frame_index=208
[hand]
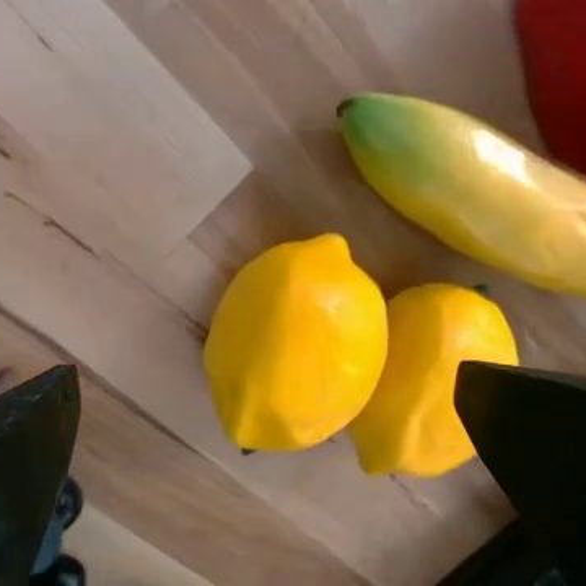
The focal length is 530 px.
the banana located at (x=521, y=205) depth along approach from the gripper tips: 51 millimeters
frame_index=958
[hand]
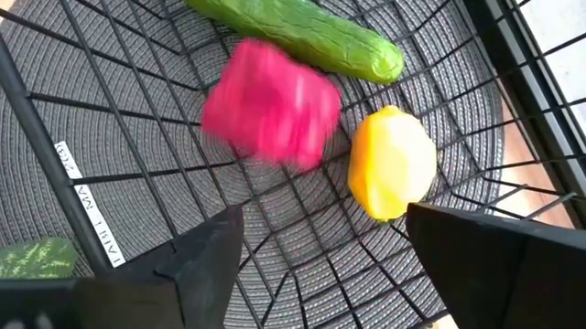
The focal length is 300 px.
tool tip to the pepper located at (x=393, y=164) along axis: 70 millimeters
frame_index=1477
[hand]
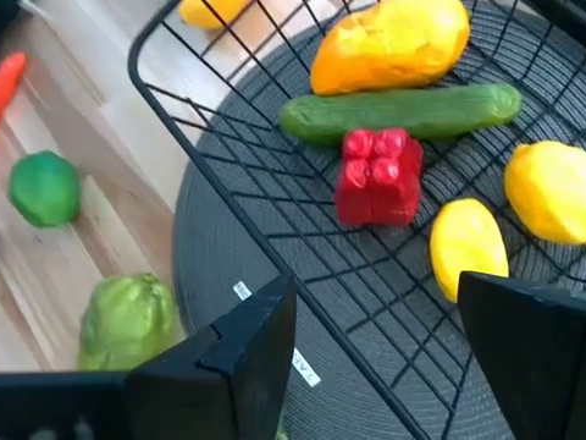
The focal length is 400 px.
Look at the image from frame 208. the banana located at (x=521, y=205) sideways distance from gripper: 74 millimeters right
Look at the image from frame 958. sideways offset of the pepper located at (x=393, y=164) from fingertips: 46 millimeters right
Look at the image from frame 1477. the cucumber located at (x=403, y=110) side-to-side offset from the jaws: 29 millimeters right
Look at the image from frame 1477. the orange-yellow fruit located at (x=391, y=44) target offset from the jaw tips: 21 millimeters right, 73 millimeters up and 194 millimeters forward
